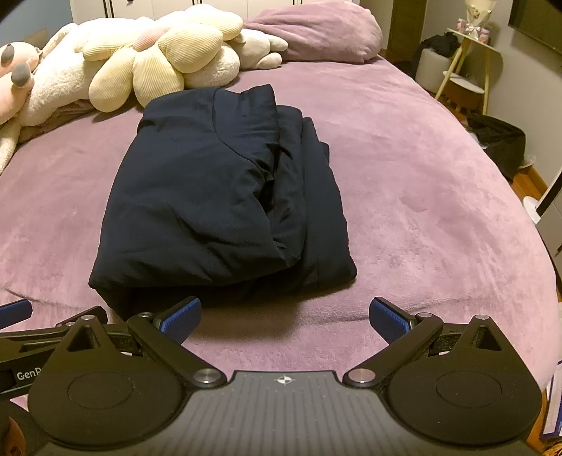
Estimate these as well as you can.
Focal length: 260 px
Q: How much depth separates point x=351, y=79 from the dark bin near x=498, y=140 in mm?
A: 619
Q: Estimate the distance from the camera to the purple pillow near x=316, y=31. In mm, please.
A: 683
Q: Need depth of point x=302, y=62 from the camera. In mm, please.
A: 741
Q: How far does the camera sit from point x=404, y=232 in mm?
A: 314
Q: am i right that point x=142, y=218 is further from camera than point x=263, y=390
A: yes
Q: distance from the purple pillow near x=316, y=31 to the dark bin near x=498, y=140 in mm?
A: 1466
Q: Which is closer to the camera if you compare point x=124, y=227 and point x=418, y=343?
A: point x=418, y=343
